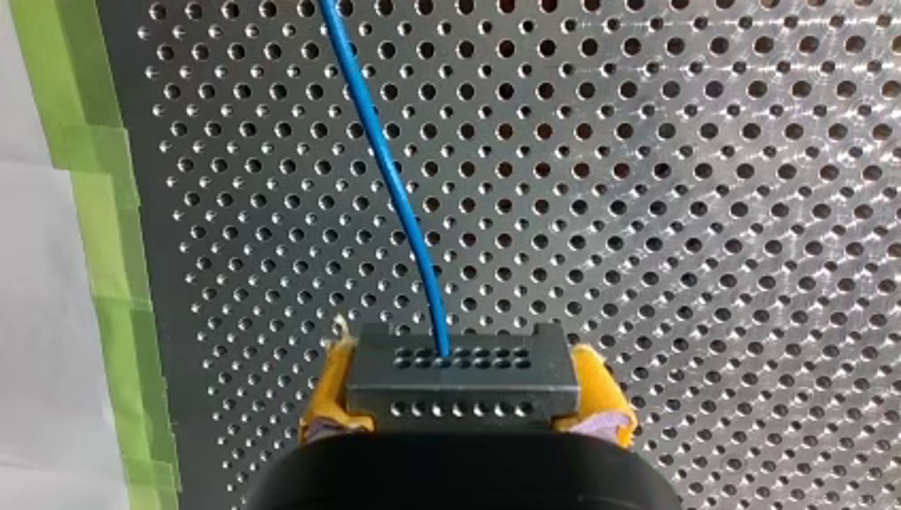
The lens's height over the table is 13.2 inches.
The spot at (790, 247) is 0.0 inches above the table.
